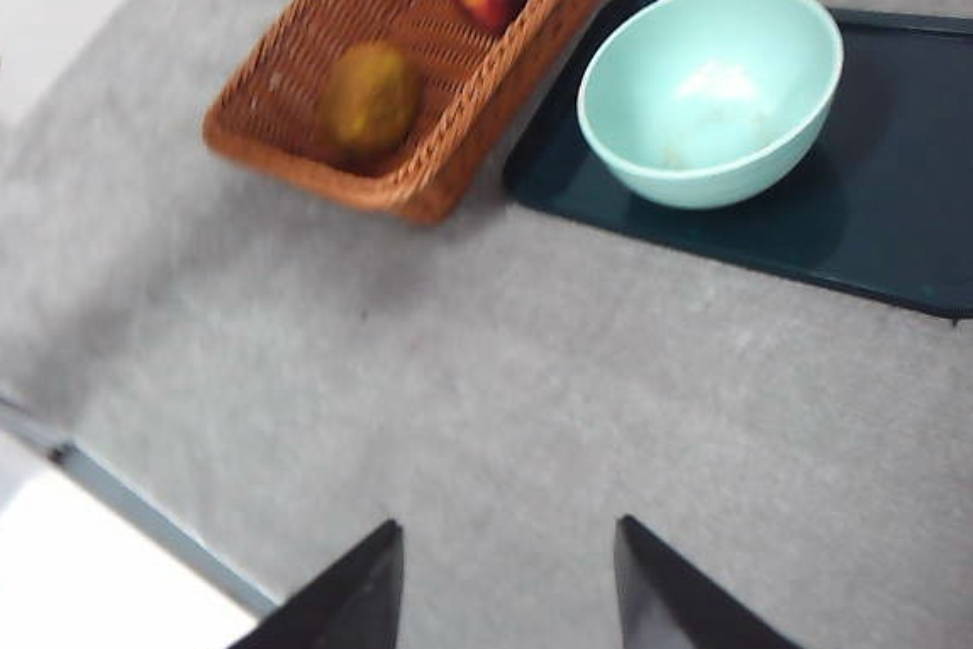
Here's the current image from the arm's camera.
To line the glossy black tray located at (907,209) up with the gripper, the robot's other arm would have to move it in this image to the left.
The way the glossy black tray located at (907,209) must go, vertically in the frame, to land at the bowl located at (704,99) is up.
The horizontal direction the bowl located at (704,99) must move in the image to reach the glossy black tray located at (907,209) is right.
